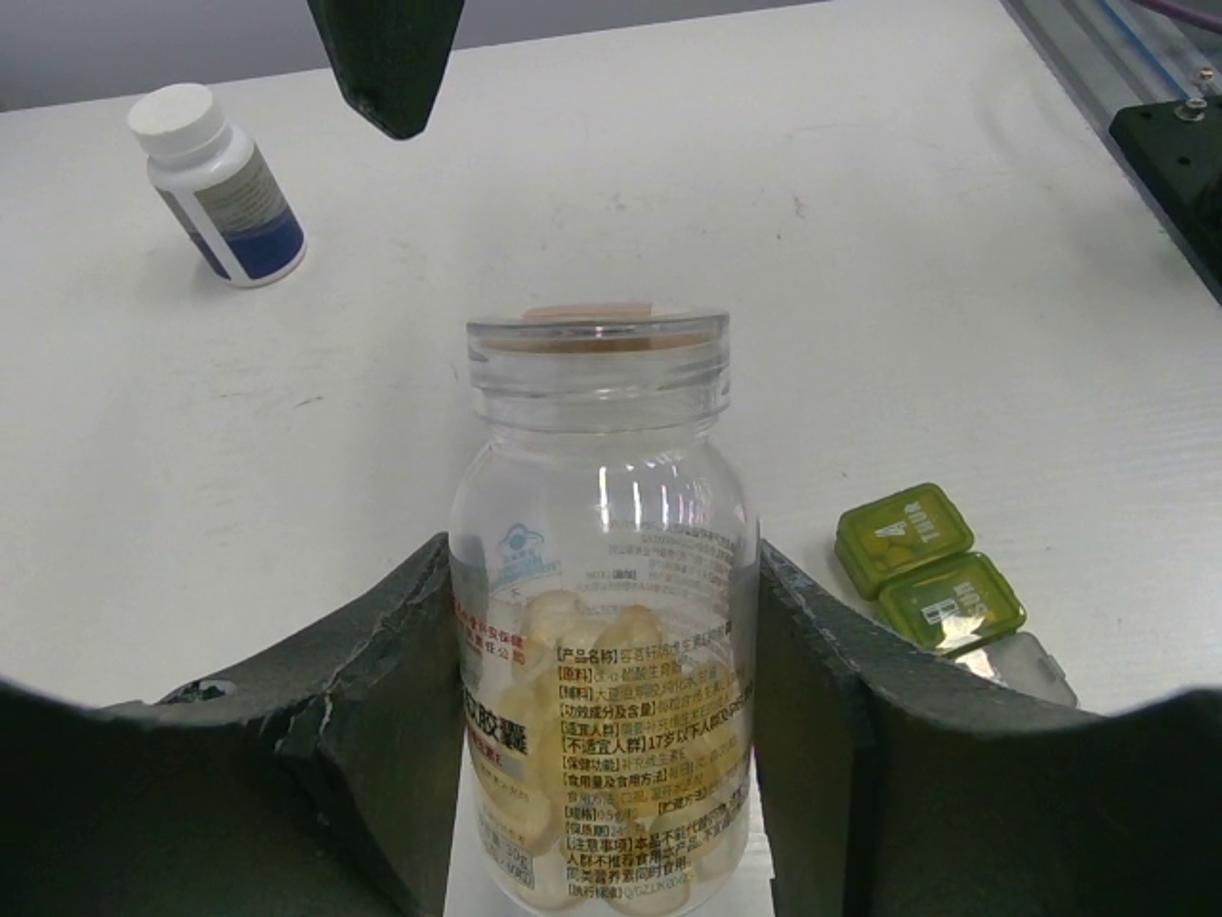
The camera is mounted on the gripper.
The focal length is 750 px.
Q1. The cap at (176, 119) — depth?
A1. 325 mm

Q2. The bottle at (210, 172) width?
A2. 48 mm

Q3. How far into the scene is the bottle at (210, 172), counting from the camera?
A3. 338 mm

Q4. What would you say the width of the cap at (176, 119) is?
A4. 36 mm

